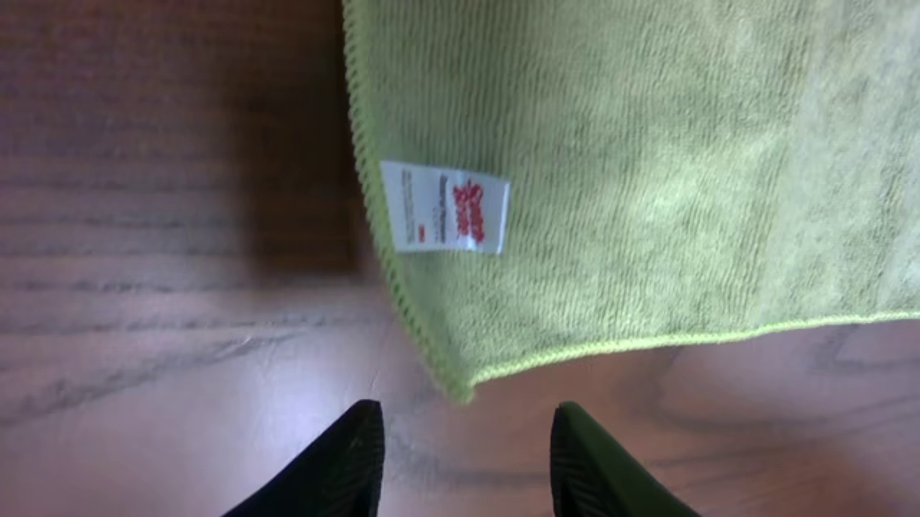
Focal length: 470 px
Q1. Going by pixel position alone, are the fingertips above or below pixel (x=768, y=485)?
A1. above

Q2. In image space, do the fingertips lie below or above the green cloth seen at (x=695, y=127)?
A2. below

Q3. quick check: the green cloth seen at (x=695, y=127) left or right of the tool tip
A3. right

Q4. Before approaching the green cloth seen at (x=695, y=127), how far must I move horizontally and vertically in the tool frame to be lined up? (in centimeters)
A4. 7.1 centimeters right; 4.6 centimeters up

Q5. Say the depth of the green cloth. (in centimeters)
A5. approximately 14.1 centimeters

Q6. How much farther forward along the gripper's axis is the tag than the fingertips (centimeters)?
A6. approximately 4.8 centimeters

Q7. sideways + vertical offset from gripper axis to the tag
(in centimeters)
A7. 0.3 centimeters left; 3.1 centimeters up

